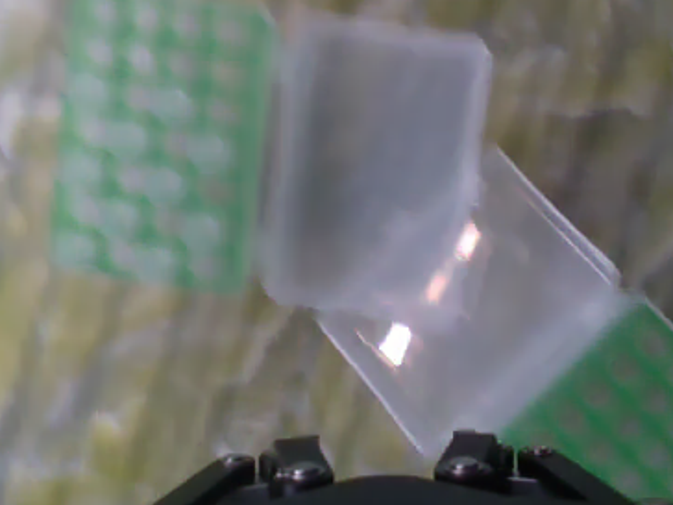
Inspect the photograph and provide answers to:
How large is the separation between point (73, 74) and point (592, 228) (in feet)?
0.996

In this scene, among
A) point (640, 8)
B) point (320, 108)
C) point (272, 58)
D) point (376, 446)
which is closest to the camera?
point (272, 58)

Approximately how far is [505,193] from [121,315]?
0.803ft

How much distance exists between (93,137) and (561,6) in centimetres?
27.8

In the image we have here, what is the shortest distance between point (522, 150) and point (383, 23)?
0.113 metres

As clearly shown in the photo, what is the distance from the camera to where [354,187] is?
429 mm

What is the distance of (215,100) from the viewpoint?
368 mm

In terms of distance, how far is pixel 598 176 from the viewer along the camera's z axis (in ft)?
1.614

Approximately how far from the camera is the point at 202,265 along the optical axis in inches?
14.90

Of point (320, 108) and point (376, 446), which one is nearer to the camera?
point (320, 108)

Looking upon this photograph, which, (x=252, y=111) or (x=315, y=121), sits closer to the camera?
(x=252, y=111)

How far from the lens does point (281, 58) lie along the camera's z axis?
369 mm

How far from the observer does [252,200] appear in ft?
1.234

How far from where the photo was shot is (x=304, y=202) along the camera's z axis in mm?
427

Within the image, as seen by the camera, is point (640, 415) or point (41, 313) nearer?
point (640, 415)

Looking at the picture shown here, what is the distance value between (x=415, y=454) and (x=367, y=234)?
168 mm

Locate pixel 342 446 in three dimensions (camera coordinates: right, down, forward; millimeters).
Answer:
(4, 120, 526)

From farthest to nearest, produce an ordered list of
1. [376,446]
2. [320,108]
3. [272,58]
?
[376,446], [320,108], [272,58]

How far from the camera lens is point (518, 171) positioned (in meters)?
0.495

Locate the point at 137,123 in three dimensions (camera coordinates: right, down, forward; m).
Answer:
(-0.087, -0.057, 0.371)

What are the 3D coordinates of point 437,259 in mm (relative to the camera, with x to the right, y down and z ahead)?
(51, 4, 422)

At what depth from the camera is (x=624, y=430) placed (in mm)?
374
